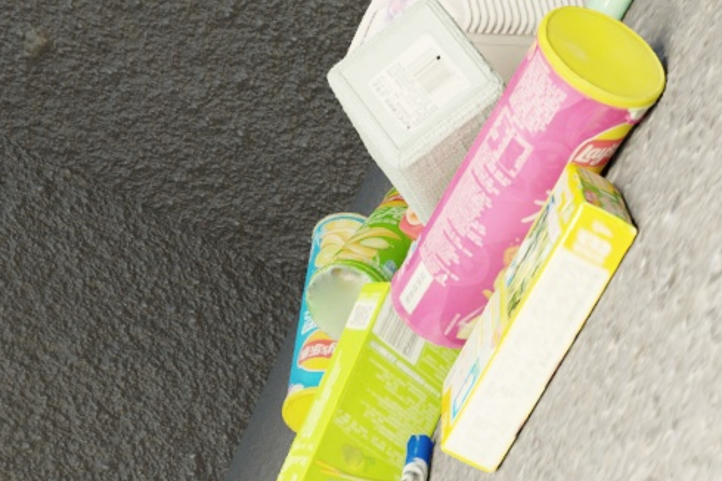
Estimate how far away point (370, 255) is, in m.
1.110
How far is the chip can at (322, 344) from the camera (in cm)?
119.6
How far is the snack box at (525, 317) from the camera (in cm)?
66.6
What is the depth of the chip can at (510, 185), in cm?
76.3
